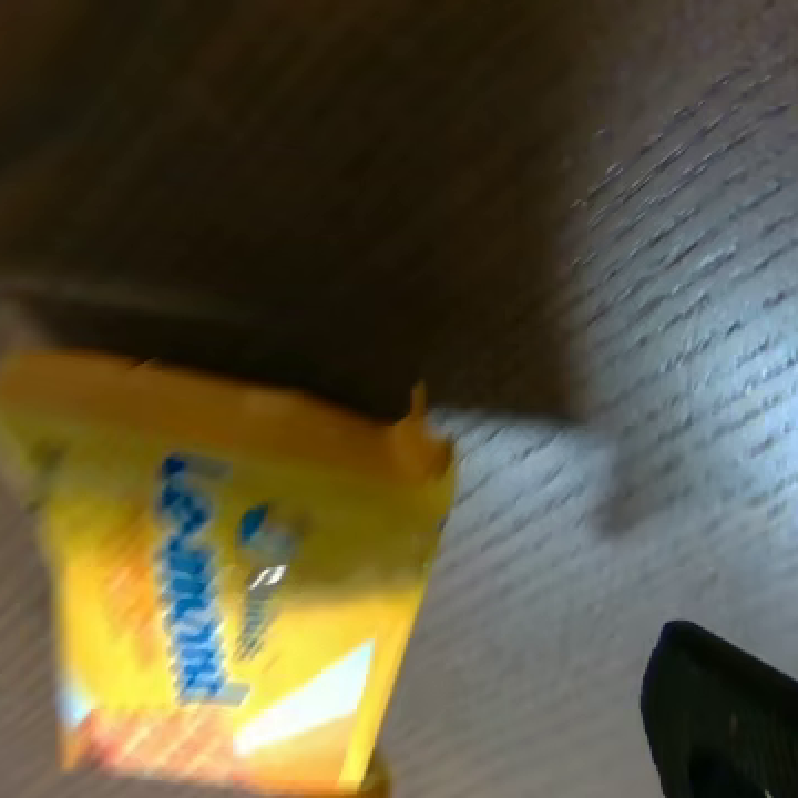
Prompt: Sideways, where's the yellow snack packet compared to the fingertips? Use a full sentence.
Response: The lateral shift required before the jaws line up with the yellow snack packet is 7 millimeters to the left.

Prompt: In the gripper's camera frame: up or down to point at the yellow snack packet? Use a full sentence.
Response: In this camera frame, the fingers aim at the yellow snack packet once they move up.

